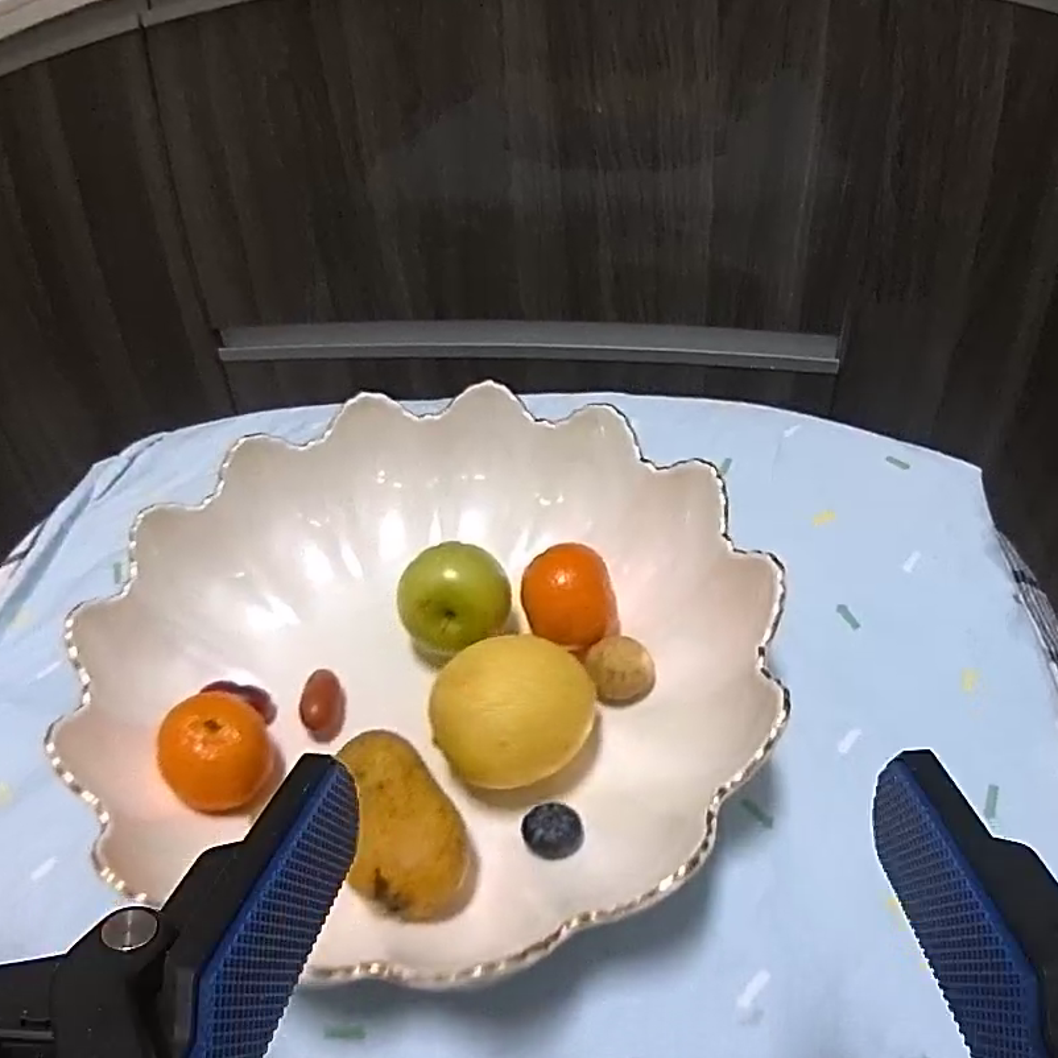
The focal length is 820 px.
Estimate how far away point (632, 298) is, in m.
0.661
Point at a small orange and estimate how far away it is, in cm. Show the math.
Position in the image: (570, 600)
Edges: (553, 547), (582, 650)
Size in pixels = sqrt((582 - 553)^2 + (650 - 547)^2) = 107 px
True size ≈ 4.4 cm
Depth = focal length * true size / size in pixels = 820 * 4.4 / 107 = 33.7 cm
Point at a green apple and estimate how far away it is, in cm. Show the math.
Position in the image: (453, 589)
Edges: (400, 618), (503, 572)
Size in pixels = sqrt((503 - 400)^2 + (618 - 572)^2) = 113 px
True size ≈ 4.7 cm
Depth = focal length * true size / size in pixels = 820 * 4.7 / 113 = 34.1 cm
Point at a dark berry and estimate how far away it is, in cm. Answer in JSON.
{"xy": [548, 827], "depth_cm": 27.8}
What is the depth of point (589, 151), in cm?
57.3
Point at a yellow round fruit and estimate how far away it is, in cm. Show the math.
Position in the image: (511, 707)
Edges: (429, 712), (595, 712)
Size in pixels = 595 - 429 = 166 px
True size ≈ 5.9 cm
Depth = focal length * true size / size in pixels = 820 * 5.9 / 166 = 29.1 cm
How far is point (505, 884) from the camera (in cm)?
27.1
